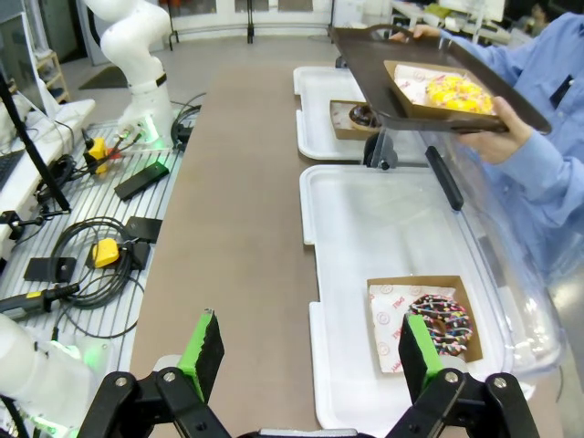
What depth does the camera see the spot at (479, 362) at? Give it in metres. 0.350m
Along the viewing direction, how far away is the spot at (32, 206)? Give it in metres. 0.756m
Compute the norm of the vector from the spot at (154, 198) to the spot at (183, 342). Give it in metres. 0.490m
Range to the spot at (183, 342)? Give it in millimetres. 401mm
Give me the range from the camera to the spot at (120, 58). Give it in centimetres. 69.8cm
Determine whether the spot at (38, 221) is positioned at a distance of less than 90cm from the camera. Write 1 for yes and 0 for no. 1
